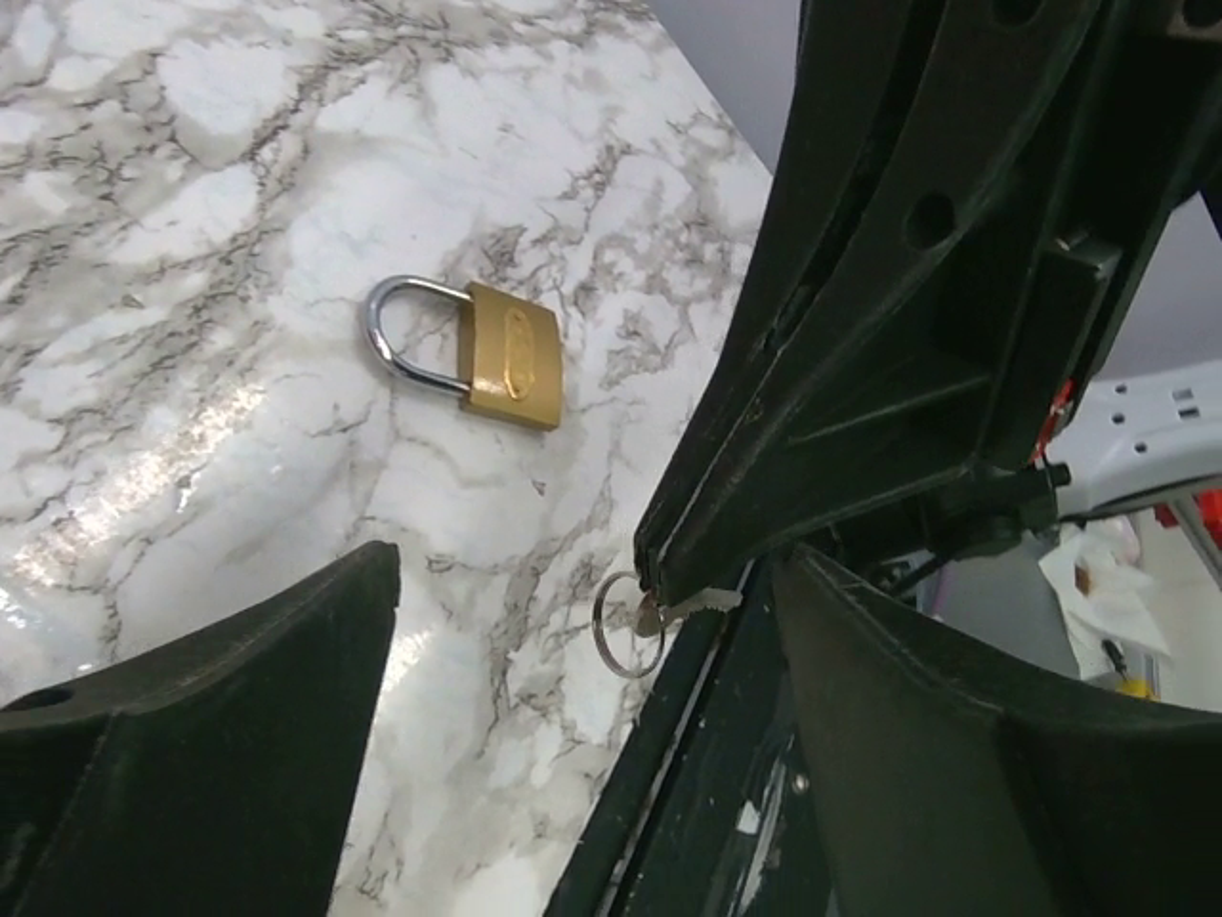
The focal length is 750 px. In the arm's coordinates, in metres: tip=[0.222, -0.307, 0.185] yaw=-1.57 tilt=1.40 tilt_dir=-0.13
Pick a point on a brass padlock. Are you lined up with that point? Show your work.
Brass padlock: pixel (510, 362)
Where the gripper would land, going straight down: (584, 561)
Gap right in the image ≈ 0.061 m (as if seen from straight overhead; perspective puts the point's pixel left of the landing spot)
Gap up in the image ≈ 0.158 m
Image right, in the arm's axes = (cos(yaw), sin(yaw)) = (cos(-1.57), sin(-1.57)) = (0.001, -1.000)
Image up, in the arm's axes = (-sin(yaw), cos(yaw)) = (1.000, 0.001)
Move = gap right × image right + gap up × image up = 0.061 × (0.001, -1.000) + 0.158 × (1.000, 0.001) = (0.158, -0.061) m
Goal = tip + move = (0.222, -0.307) + (0.158, -0.061) = (0.380, -0.368) m
Distance to move = √(0.158² + (-0.061)²) = 0.169 m
Lined up (within 0.02 m)? 0.169 ≥ 0.02, so no
